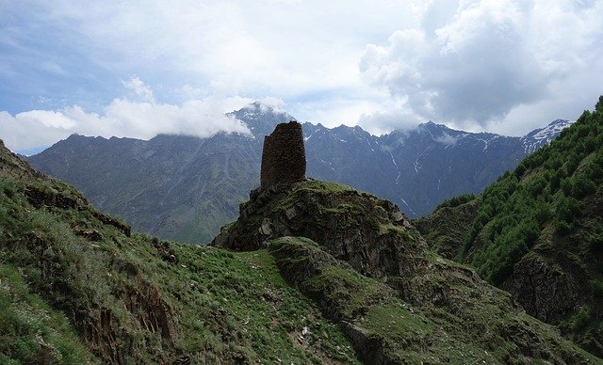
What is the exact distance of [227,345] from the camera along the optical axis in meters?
19.3

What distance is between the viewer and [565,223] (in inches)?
3046

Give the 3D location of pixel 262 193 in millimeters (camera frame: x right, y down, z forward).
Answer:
(-4103, 1137, 46219)

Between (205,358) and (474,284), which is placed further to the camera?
(474,284)

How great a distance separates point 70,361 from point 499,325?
35612 millimetres

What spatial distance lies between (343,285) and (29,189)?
21072 millimetres

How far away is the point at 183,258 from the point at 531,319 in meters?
37.3

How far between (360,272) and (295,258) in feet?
25.2

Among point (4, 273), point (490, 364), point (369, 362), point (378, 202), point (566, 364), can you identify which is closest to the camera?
point (4, 273)

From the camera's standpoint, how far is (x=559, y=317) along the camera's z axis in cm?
6969

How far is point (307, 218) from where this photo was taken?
41000mm

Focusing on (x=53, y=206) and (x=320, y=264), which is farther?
(x=320, y=264)

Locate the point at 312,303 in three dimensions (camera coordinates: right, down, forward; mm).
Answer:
(736, 8224, 29922)

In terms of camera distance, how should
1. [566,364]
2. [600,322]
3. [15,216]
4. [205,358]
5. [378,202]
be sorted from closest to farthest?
[15,216]
[205,358]
[566,364]
[378,202]
[600,322]

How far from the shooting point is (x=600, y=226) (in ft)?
246

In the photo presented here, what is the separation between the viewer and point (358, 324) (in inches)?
1108

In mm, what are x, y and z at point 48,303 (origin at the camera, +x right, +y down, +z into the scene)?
(-6905, 3305, 12023)

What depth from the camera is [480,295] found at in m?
41.4

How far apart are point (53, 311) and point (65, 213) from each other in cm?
697

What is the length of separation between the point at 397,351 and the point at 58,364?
68.2 feet

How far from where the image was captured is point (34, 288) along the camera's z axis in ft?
39.6

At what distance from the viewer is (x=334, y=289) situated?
30797mm

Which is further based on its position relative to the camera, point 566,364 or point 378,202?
point 378,202
